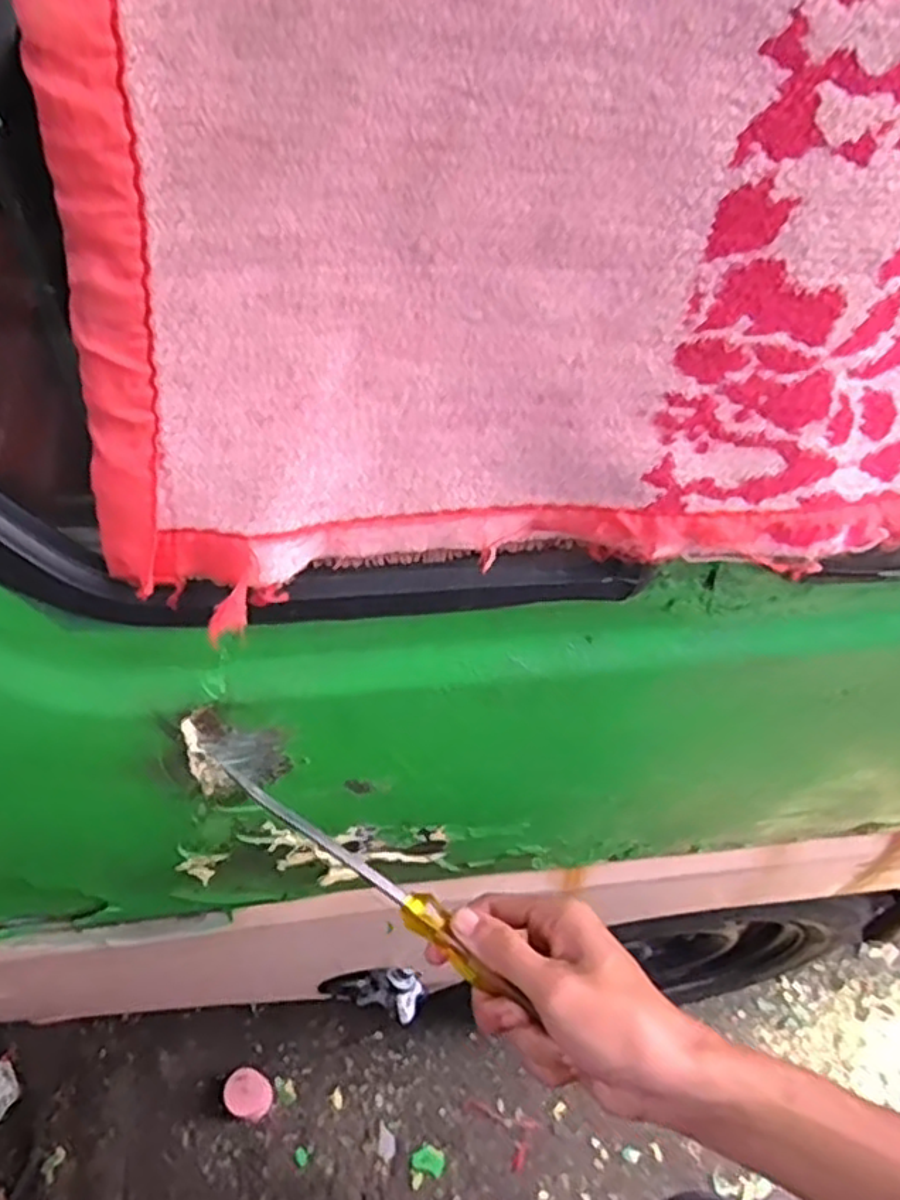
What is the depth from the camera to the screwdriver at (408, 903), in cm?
44.0
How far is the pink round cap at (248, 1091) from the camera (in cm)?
127.4
